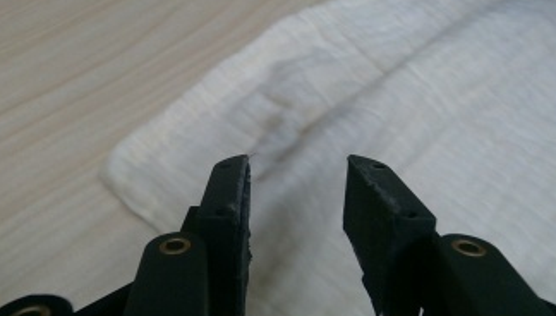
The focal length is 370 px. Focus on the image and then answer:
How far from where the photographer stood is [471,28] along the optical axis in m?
0.223

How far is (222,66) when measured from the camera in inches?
7.85

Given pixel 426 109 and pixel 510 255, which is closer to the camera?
pixel 510 255

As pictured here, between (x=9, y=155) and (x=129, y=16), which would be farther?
(x=129, y=16)

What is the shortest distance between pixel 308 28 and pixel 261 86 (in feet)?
0.165

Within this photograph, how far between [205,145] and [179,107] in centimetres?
2.6

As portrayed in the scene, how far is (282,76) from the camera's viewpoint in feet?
0.650

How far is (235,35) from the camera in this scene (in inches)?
8.30

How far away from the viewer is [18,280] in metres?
0.144

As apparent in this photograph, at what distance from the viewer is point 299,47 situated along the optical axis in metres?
0.209

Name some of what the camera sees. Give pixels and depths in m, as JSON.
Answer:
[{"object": "cloth", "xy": [433, 103], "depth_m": 0.195}]

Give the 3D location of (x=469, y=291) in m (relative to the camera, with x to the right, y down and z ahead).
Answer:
(0.030, 0.021, 0.058)

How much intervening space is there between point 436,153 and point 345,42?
8.0 cm

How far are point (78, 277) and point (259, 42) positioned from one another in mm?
147

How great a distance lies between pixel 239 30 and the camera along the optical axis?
213 millimetres

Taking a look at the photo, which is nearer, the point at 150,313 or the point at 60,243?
the point at 150,313

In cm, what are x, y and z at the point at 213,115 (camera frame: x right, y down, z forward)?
(-3.2, -2.1, 18.4)

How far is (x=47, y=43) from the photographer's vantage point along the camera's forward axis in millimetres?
201
